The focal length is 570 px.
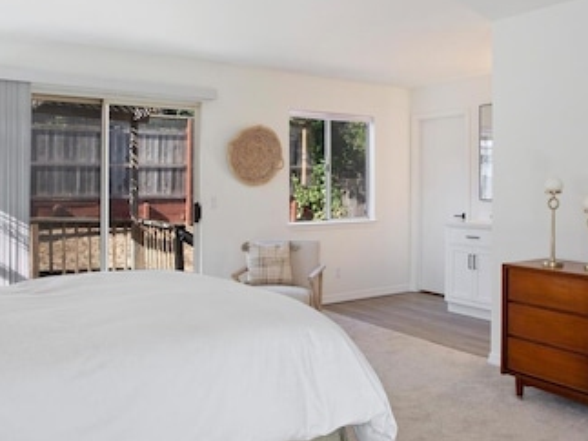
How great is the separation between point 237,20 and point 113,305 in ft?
7.98

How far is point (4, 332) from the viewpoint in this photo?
71.7 inches

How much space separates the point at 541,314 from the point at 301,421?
1.99 metres

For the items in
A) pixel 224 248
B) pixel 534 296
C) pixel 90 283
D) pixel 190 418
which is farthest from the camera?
pixel 224 248

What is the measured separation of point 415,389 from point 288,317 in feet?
5.72

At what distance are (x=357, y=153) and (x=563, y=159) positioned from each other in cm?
306

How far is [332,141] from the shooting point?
21.0 feet

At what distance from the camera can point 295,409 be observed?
196 cm

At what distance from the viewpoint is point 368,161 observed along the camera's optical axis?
21.7 ft

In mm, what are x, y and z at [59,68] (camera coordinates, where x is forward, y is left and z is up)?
(4548, 1922, 1246)

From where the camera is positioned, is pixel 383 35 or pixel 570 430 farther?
pixel 383 35

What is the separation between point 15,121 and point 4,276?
46.7 inches

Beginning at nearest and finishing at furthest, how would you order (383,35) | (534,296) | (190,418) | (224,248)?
1. (190,418)
2. (534,296)
3. (383,35)
4. (224,248)

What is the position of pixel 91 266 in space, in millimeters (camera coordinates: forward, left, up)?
(4908, 1748, -394)

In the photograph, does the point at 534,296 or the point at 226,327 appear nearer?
the point at 226,327

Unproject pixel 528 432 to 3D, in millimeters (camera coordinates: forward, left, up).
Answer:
(2995, -1194, -1075)

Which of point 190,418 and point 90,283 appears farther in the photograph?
point 90,283

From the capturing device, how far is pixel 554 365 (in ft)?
10.9

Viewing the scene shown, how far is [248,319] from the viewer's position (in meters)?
2.08

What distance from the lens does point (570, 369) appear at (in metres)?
3.23

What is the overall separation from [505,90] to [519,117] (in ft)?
0.75

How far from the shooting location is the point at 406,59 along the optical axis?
515cm

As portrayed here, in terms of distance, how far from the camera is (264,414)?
189cm
